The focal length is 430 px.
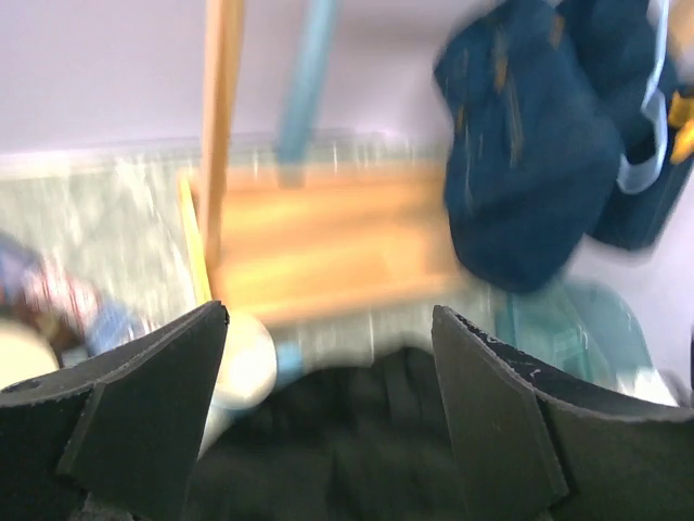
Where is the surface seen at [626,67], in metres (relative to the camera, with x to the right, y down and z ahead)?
(0.298, -0.208, 0.446)

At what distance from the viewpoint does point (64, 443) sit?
0.211 ft

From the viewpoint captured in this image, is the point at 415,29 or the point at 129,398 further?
the point at 415,29

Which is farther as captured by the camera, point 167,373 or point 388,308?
point 388,308

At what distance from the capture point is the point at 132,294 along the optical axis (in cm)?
54.5

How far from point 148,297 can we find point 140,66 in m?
0.30

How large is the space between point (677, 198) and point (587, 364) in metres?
0.37

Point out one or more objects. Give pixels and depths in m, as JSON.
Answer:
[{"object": "skirt", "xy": [357, 433], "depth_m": 0.473}]

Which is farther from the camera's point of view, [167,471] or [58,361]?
[58,361]

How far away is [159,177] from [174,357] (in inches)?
24.08

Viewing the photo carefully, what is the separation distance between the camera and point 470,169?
1.679ft

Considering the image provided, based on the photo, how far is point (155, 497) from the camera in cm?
9.5

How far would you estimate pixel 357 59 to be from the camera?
2.231 ft

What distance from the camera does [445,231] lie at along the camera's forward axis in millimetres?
768

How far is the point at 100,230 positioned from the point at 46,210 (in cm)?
7.4

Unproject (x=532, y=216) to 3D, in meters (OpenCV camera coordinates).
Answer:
(0.195, -0.049, 0.440)

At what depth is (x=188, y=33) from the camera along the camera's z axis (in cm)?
53.8

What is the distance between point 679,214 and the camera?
0.63 metres
